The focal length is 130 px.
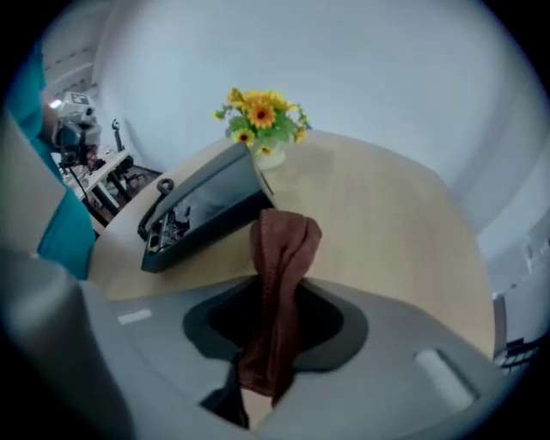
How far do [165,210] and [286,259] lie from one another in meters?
0.183

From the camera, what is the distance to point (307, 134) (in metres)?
0.487

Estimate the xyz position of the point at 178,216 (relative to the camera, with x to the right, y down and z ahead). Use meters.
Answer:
(-0.113, -0.001, 0.131)

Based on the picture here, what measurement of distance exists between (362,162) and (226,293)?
1.463 feet

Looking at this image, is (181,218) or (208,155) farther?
(208,155)

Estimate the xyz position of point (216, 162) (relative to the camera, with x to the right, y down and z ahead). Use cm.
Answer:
(-7.5, -6.9, 15.1)

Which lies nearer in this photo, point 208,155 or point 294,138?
point 294,138

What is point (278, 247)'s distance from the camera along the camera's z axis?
96 mm

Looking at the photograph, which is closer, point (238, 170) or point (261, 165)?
point (238, 170)

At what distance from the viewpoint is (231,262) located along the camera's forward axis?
154mm

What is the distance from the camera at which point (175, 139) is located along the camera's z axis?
952 millimetres

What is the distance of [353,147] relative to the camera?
16.35 inches

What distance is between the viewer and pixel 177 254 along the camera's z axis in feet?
0.391

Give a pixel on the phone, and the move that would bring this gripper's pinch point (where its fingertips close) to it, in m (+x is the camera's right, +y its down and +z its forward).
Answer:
(202,211), offset (-0.062, -0.058, 0.006)

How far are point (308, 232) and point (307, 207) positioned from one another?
11.9cm

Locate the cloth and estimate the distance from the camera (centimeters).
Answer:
(281, 257), 9.6 centimeters

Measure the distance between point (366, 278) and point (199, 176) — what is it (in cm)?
25.2

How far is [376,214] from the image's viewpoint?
203 millimetres

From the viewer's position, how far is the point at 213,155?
1.187ft
